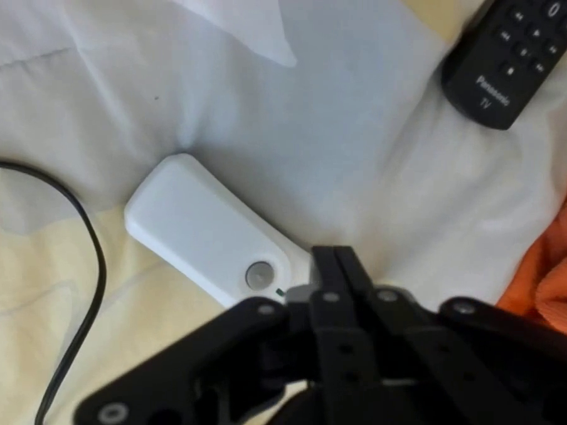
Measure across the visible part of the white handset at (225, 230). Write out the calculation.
Physical size ≈ 4.4 cm
Edge pixels: (187, 277), (246, 206)
Size in the image = sqrt((246 - 187)^2 + (277 - 206)^2) = 92 px
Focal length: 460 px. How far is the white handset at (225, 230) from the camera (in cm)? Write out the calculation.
Distance from the camera = focal length * physical size / size in the image = 460 * 4.4 / 92 = 22.0 cm
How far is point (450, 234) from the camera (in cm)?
27.1
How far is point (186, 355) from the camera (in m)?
0.102
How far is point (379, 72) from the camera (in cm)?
22.3
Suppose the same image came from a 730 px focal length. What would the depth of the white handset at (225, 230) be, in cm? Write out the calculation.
Distance from the camera = focal length * physical size / size in the image = 730 * 4.4 / 92 = 34.9 cm
